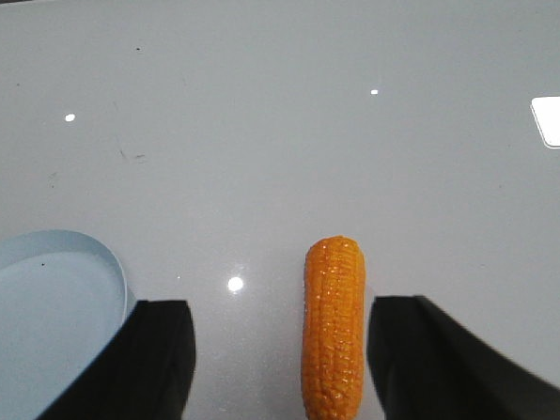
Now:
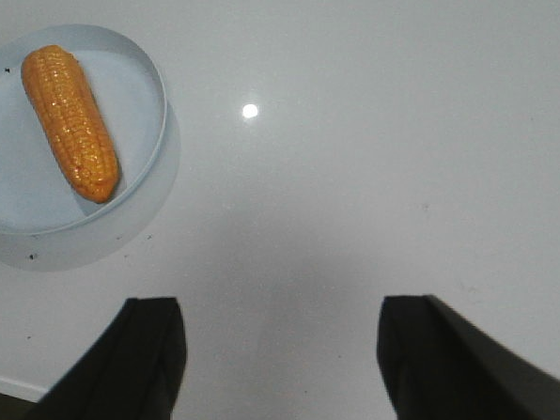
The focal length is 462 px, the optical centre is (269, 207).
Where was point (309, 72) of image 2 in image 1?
[265, 247]
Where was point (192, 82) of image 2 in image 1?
[153, 269]
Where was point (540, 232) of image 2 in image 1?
hidden
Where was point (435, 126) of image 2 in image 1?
[393, 283]
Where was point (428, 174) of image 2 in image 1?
hidden
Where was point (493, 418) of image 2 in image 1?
on the gripper
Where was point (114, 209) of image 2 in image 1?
hidden
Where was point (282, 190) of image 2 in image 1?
[249, 369]
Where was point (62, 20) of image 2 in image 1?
[31, 228]
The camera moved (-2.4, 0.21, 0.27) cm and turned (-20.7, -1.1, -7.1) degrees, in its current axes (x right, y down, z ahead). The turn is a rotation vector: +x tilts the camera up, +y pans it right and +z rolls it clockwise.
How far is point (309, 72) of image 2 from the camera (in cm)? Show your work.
Match in image 1: (265, 247)
Lens distortion: small
Corrected for the turn = (265, 247) rotated by (20.7, 1.1, 7.1) degrees = (280, 77)
Disparity in x = 280 - 309 = -29 px
Pixels from centre = 280 - 269 = 11 px
Depth = (focal length * move right - pixels from centre * move ahead) / disparity = (462 * (-2.4) - 11 * 0.27) / (-29) = (-1108.8 - 2.97) / (-29) = -1111.77 / (-29) = 38.3 cm
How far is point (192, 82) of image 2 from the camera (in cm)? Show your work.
Match in image 1: (153, 269)
Lens distortion: small
Corrected for the turn = (153, 269) rotated by (20.7, 1.1, 7.1) degrees = (164, 86)
Disparity in x = 164 - 192 = -28 px
Pixels from centre = 164 - 269 = -105 px
Depth = (focal length * move right - pixels from centre * move ahead) / disparity = (462 * (-2.4) - (-105) * 0.27) / (-28) = (-1108.8 - (-28.35)) / (-28) = -1080.45 / (-28) = 38.6 cm
